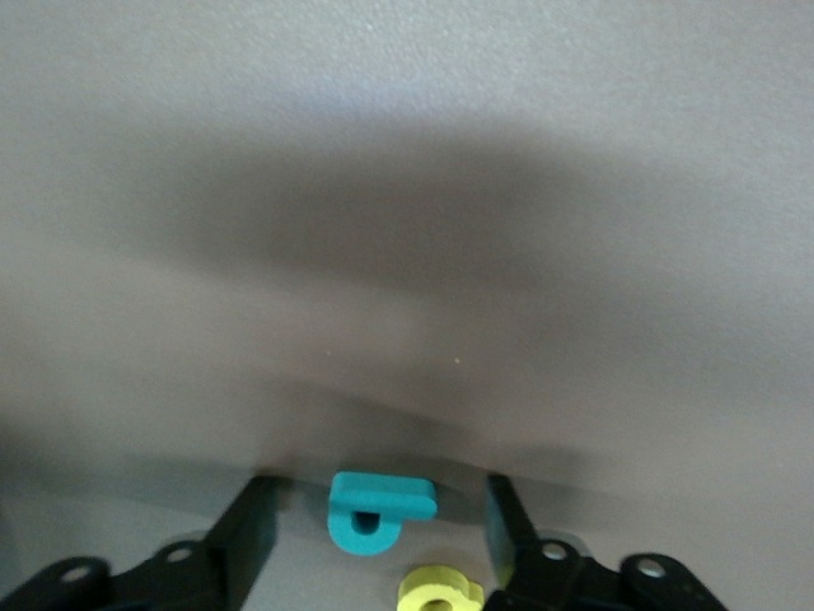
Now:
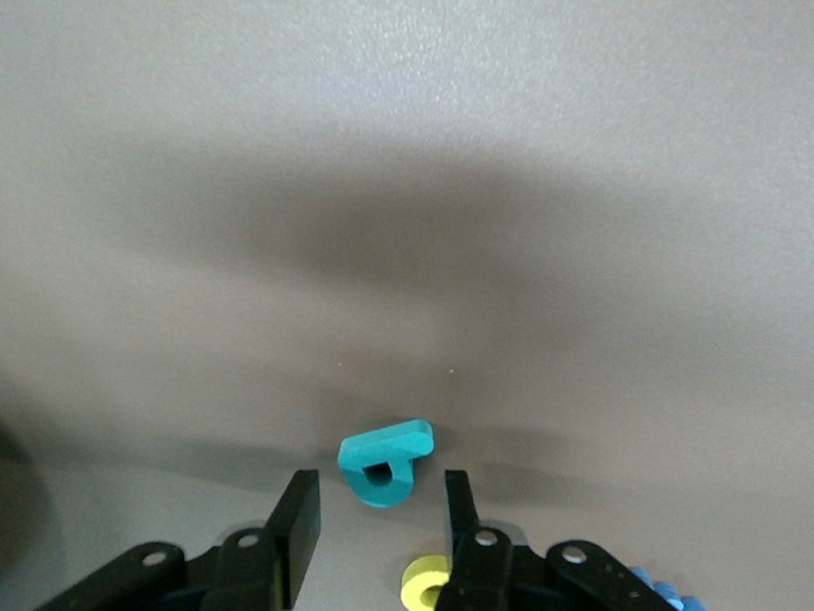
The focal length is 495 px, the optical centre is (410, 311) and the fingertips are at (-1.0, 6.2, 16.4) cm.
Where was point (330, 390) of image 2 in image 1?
[318, 397]
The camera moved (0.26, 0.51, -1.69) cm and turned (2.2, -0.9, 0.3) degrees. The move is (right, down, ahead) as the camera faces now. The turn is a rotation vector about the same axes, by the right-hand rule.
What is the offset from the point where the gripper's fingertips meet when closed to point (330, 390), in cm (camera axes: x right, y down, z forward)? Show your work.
In image 1: (318, 397)
Lens distortion: small
Without the rotation = (318, 397) rotated by (-2.2, 0.9, -0.3) degrees = (326, 417)
Shift in y = 417 - 390 = 27 px
Pixels from centre = 417 - 311 = 106 px
Depth = (focal length * move down - pixels from centre * move ahead) / shift = (495 * 0.51 - 106 * (-1.69)) / 27 = (252.45 - (-179.14)) / 27 = 431.59 / 27 = 16.0 cm
Right of the camera = (x - centre x) * depth / focal length = (330 - 410) * 16.0 / 495 = -2.6 cm
Down from the camera = (y - centre y) * depth / focal length = (390 - 311) * 16.0 / 495 = 2.6 cm
From the fingertips = (right, down, depth) - fingertips = (-2.6, 2.6, 16.0) - (-1.0, 6.2, 16.4) = (-1.6, -3.6, -0.4) cm
Between the fingers? no
